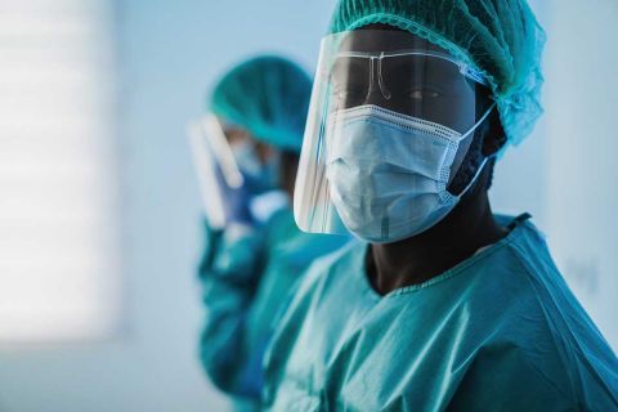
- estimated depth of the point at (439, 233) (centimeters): 98
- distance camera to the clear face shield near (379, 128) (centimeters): 92
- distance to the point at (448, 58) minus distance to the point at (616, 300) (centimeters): -22
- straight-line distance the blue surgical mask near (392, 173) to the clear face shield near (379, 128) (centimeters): 5
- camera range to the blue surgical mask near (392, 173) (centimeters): 92
